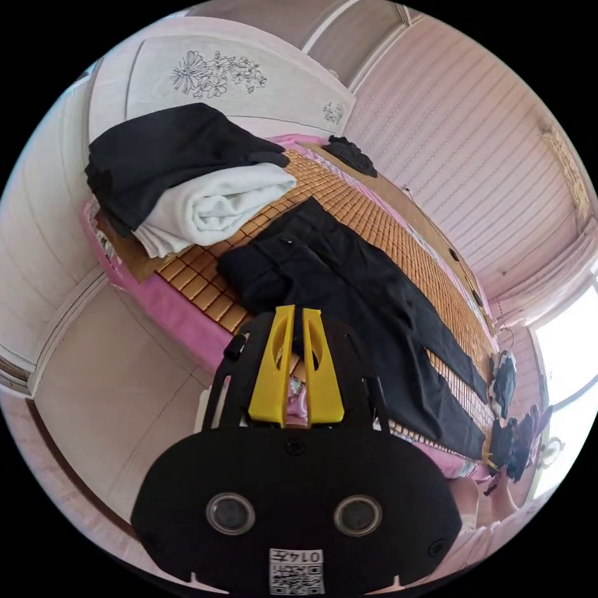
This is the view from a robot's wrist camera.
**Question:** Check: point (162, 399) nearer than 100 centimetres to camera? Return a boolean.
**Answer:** true

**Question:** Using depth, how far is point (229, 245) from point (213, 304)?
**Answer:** approximately 11.9 centimetres

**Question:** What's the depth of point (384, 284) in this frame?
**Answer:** approximately 36.9 centimetres

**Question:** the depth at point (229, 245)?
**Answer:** approximately 29.7 centimetres

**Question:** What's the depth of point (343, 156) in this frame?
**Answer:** approximately 102.0 centimetres

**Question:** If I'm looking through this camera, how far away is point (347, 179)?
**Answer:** approximately 80.8 centimetres

